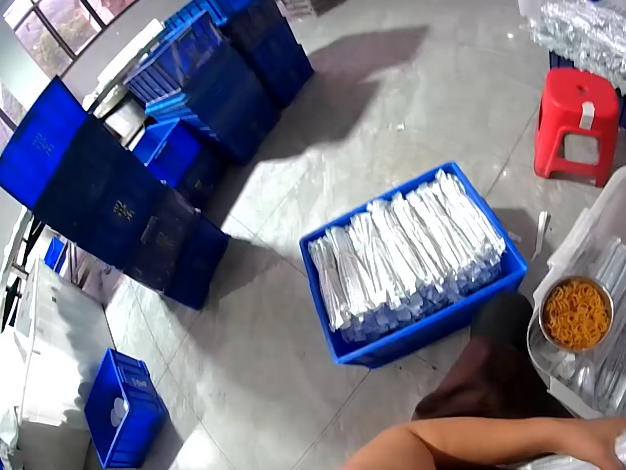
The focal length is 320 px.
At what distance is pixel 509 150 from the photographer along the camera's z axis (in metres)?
1.012

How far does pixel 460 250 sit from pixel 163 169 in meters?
1.479

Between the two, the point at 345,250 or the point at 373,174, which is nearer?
the point at 345,250

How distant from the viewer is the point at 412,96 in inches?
54.50

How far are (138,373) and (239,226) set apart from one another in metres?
0.930

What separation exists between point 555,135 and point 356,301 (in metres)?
0.794

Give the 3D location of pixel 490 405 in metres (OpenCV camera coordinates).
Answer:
(0.243, 0.250, 0.354)

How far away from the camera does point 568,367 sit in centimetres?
36.5

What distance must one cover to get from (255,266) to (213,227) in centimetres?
30.1

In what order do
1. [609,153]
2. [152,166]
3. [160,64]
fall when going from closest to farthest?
[609,153], [160,64], [152,166]

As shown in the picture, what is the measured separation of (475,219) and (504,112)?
0.695 m

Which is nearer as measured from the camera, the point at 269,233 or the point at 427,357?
the point at 427,357

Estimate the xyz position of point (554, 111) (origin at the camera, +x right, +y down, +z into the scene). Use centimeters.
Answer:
(69.8, -38.9, 68.4)

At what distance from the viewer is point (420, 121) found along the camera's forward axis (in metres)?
1.289

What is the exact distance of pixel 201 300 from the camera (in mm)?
1354

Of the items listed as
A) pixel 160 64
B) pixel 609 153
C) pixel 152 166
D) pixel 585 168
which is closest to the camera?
pixel 609 153

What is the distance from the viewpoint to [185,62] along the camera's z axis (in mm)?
1256

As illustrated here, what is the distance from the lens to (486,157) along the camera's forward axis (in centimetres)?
103.9

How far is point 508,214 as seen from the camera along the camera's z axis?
90.7 cm

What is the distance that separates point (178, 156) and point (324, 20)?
71.90 inches

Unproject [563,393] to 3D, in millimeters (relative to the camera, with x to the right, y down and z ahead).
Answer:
(359, 243, 313)

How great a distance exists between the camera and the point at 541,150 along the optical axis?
0.813 meters

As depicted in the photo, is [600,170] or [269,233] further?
[269,233]
